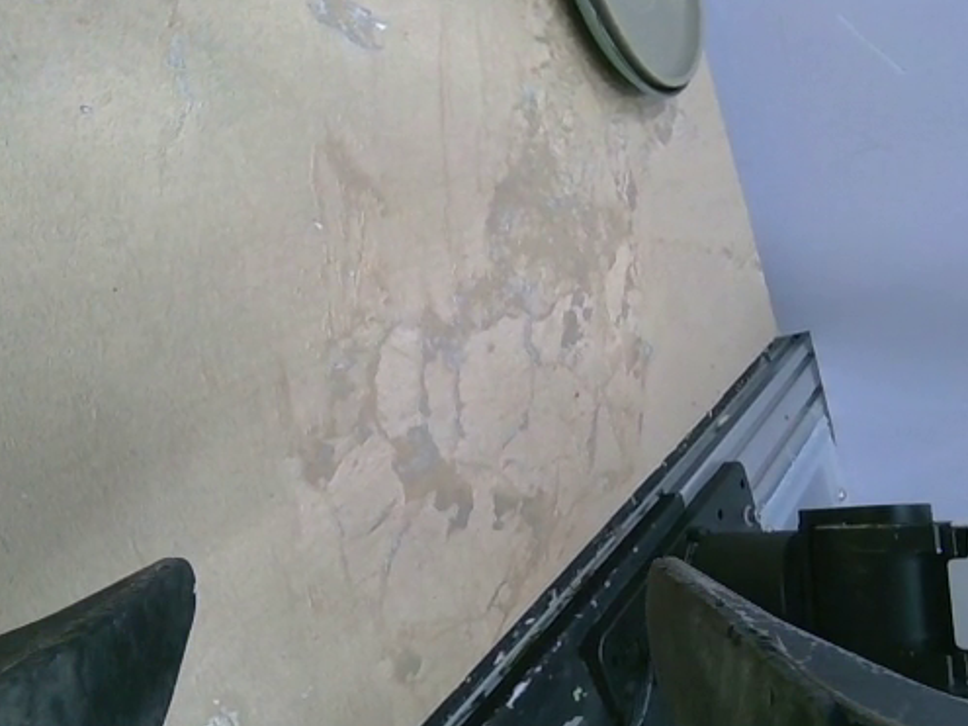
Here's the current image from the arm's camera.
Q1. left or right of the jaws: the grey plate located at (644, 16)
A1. right

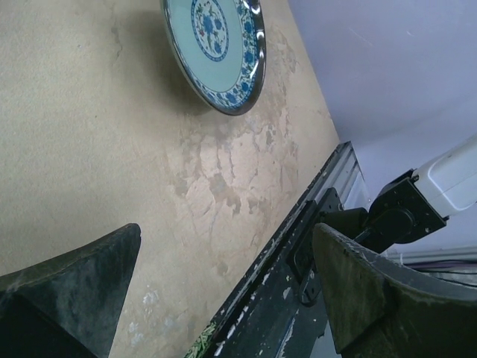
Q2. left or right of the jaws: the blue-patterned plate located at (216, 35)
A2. left

